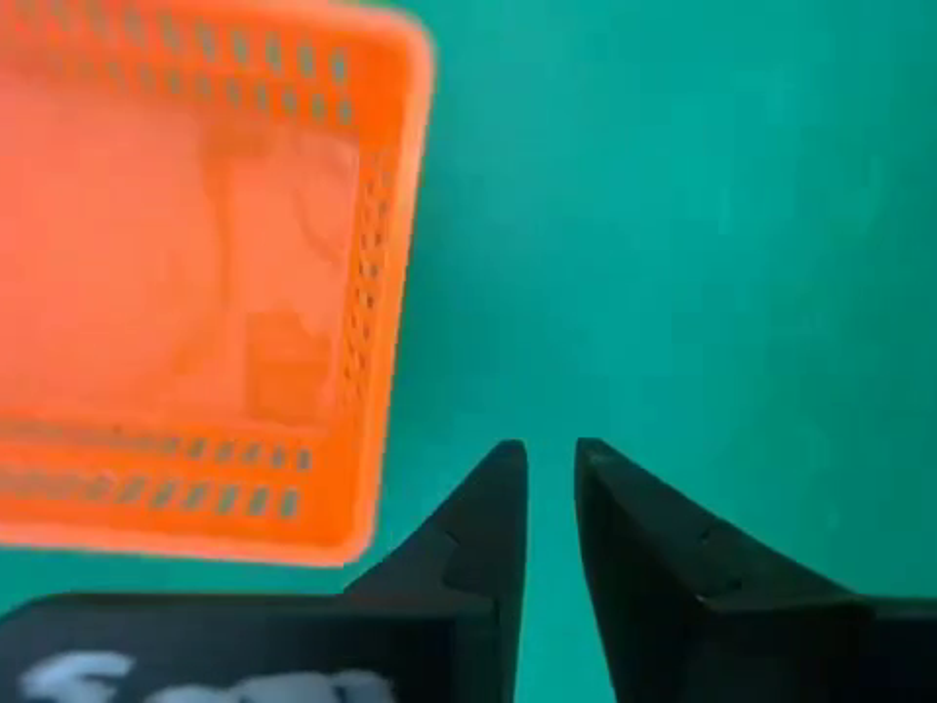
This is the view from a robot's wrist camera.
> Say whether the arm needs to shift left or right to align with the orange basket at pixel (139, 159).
Left.
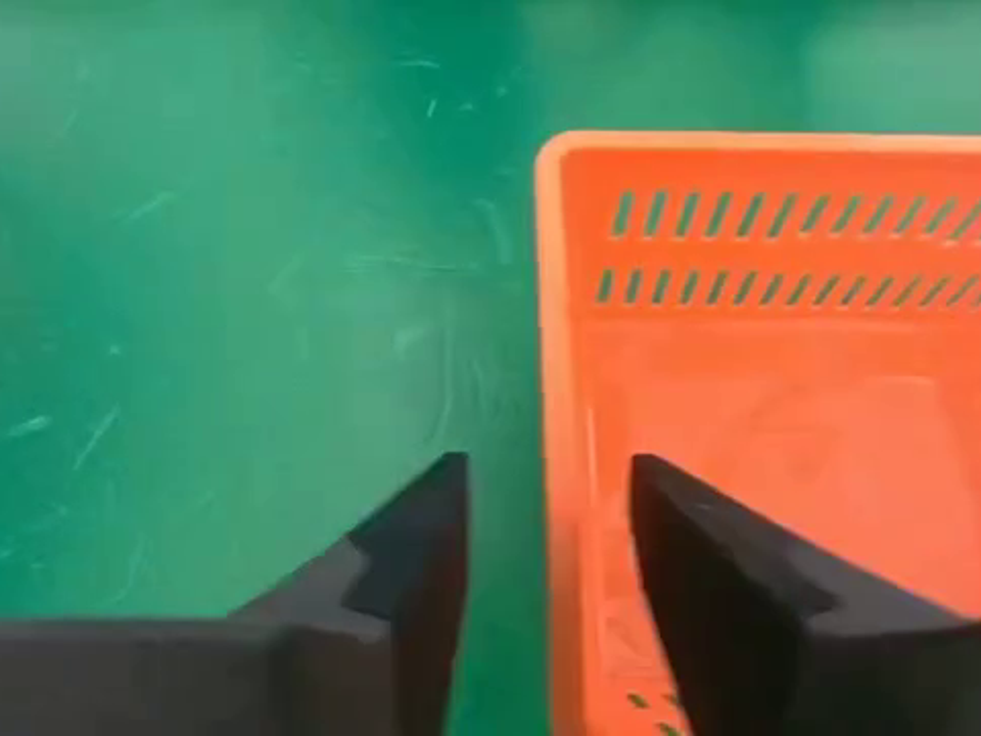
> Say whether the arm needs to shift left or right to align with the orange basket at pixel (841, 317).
Right.
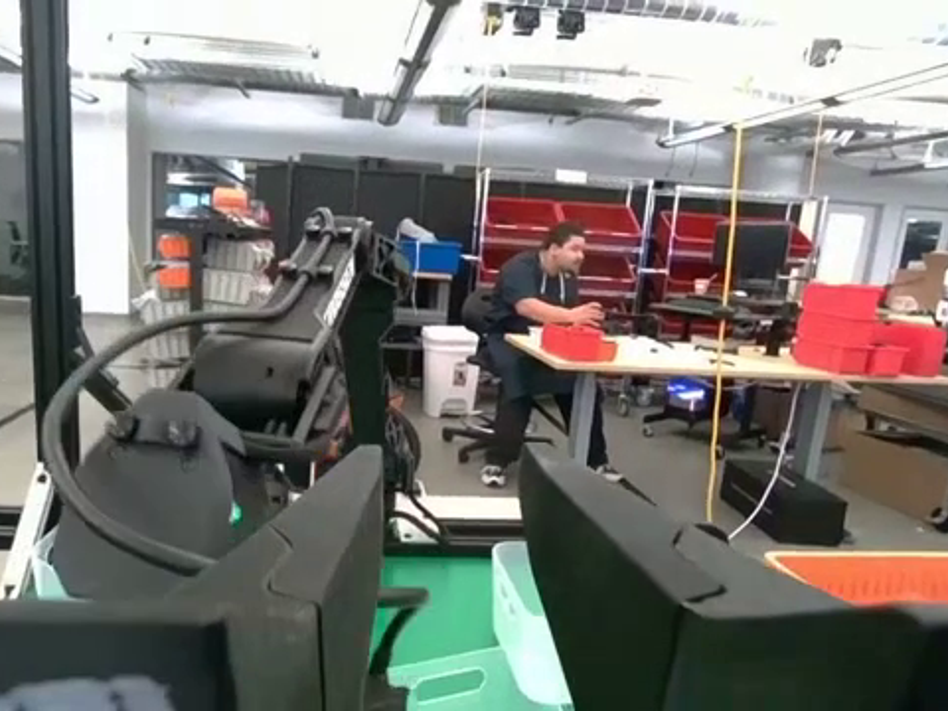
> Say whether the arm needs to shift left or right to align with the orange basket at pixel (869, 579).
Right.
